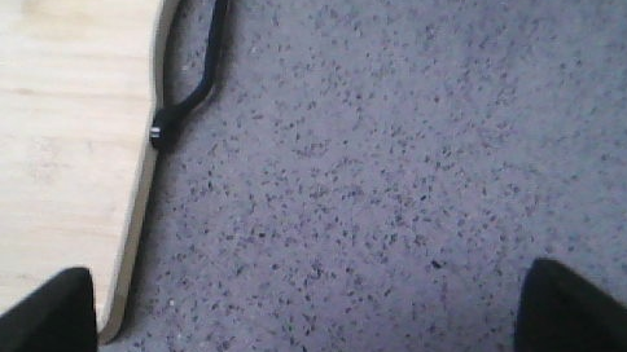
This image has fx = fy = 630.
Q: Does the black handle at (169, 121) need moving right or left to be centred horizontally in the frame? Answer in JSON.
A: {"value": "right"}
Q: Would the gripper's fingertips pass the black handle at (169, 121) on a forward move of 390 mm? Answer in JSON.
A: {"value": true}
